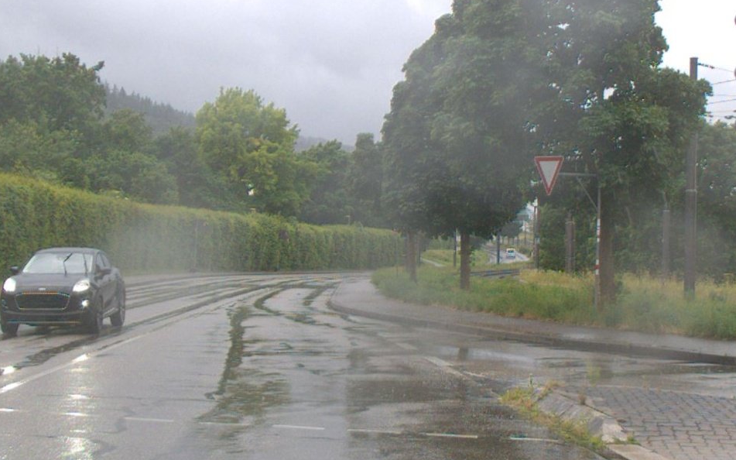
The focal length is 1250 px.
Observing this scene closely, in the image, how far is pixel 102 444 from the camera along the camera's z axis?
9.76m

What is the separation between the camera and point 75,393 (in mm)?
12825

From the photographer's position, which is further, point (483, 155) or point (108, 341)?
point (483, 155)

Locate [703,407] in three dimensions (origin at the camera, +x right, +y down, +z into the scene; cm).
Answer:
(312, 157, 1169)

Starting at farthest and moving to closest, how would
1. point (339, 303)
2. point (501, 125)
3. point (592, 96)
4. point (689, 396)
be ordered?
point (339, 303)
point (592, 96)
point (501, 125)
point (689, 396)

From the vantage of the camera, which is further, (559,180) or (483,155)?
(483,155)

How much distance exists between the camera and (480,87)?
26.5 m

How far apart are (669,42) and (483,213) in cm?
1015

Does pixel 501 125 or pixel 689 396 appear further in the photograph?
pixel 501 125

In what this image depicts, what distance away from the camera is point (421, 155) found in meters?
37.2

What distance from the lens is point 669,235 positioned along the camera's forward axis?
6519 cm

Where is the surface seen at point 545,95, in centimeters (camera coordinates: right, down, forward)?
(376, -272, 2666)

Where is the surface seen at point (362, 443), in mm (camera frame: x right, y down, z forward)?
(-44, 1647, 10106)

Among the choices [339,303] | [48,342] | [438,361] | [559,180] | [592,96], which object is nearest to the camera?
[438,361]

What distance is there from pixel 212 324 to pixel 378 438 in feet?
51.0

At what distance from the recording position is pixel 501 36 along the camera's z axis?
27.2 m

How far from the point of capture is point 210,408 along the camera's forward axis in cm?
1223

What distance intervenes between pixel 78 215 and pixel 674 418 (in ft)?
163

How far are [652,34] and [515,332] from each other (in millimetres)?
7612

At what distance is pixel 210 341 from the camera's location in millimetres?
20662

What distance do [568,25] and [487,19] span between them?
1.76m

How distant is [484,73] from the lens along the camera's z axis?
86.7ft

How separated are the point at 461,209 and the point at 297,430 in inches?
1057
